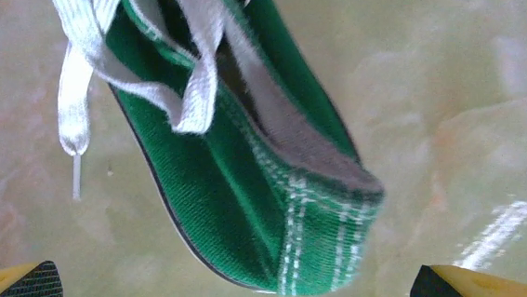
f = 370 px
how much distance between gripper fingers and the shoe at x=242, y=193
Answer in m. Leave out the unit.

0.018

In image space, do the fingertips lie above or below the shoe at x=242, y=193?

below

